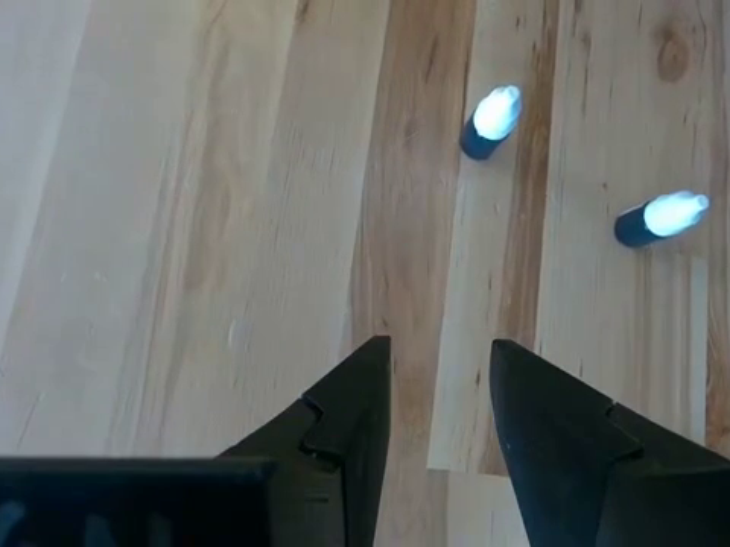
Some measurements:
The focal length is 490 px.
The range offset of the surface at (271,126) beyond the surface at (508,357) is 14.2 cm.
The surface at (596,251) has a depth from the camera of 23.4 cm.
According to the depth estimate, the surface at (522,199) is 23.6 cm from the camera.
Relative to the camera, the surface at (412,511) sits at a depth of 20.9 cm.
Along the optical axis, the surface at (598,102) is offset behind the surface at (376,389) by 16.9 cm.
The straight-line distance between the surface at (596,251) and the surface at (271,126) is 16.8 cm.
